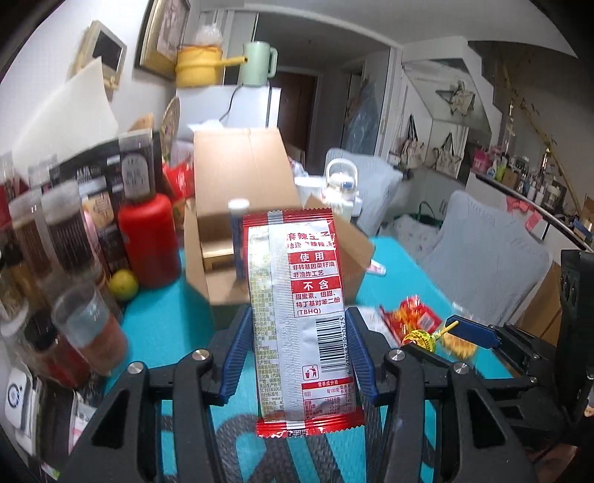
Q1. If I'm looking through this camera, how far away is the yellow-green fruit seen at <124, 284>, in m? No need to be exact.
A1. 0.31 meters

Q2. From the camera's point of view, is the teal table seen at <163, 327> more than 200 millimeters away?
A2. yep

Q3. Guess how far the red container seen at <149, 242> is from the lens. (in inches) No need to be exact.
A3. 12 inches

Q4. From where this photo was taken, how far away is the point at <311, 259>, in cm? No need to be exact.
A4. 13 centimeters

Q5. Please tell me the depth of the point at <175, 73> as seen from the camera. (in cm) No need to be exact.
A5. 74 centimeters

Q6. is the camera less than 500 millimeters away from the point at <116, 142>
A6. yep

